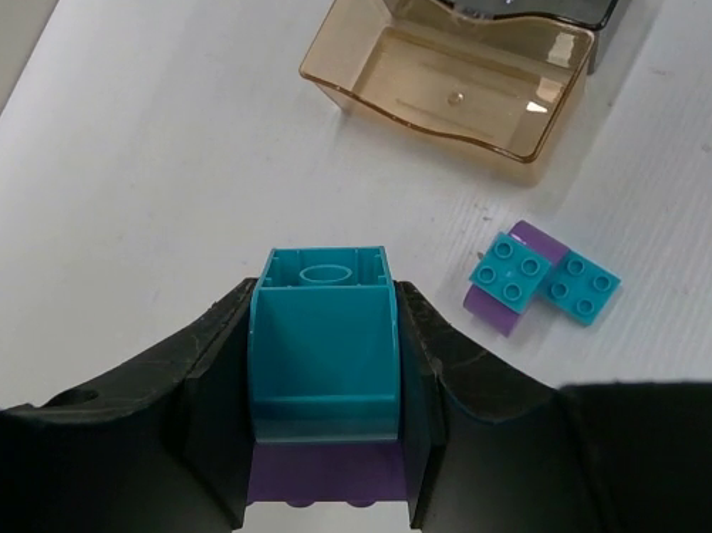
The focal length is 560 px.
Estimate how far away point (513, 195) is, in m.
0.356
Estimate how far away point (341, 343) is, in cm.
12.0
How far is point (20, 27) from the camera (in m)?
0.530
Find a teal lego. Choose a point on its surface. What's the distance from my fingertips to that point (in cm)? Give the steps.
Where the fingertips would meet: at (326, 291), depth ~ 14.9 cm
Teal lego: at (509, 273), depth ~ 29.2 cm
Forward = object depth - fingertip depth = 29.2 - 14.9 = 14.3 cm
Right of the fingertips ~ 9.1 cm
Down from the fingertips ~ 0.6 cm
Total distance = sqrt(forward**2 + right**2 + down**2) = sqrt(14.3**2 + 9.1**2 + 0.6**2) = 17.0 cm
